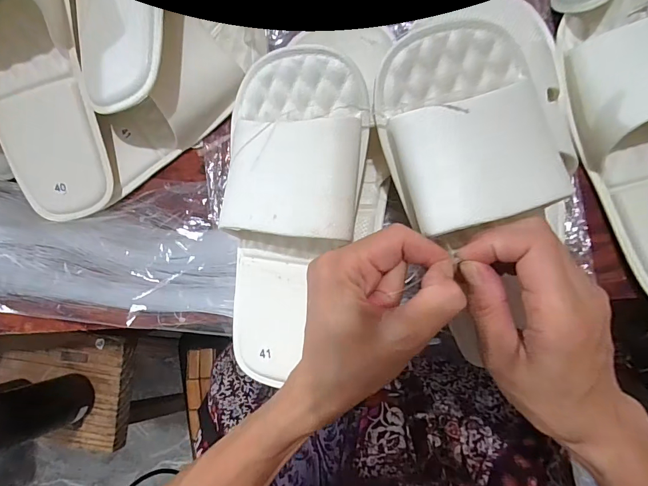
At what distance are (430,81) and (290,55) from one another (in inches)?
3.48

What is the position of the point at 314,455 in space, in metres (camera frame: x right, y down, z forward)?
(-0.010, 0.198, 0.367)

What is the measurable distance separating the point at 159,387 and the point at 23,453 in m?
0.539

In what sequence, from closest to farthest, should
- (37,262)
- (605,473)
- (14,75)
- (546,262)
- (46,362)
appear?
(546,262), (605,473), (14,75), (37,262), (46,362)

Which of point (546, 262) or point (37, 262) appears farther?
point (37, 262)

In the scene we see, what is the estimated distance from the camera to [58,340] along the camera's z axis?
0.535 m

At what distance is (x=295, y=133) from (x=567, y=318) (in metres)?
0.171

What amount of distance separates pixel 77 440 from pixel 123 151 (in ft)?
1.406

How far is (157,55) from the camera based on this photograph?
273mm

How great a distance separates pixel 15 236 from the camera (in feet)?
1.116

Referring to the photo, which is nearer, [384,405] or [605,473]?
[605,473]

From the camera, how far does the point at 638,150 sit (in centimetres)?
31.4

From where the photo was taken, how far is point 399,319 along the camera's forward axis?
0.211 m

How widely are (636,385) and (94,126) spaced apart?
0.500m

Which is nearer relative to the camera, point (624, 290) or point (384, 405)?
point (624, 290)

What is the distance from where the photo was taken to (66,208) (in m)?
0.332

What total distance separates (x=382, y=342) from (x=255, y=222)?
0.104 metres

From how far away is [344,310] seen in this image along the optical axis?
211 millimetres

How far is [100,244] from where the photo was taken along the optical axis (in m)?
0.338

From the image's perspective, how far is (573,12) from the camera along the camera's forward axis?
1.036 ft

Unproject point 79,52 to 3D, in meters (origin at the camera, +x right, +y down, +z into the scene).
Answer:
(-0.198, -0.154, 0.302)

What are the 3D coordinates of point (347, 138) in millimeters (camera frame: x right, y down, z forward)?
(13, -63, 238)

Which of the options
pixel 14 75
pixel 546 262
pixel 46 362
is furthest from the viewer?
pixel 46 362
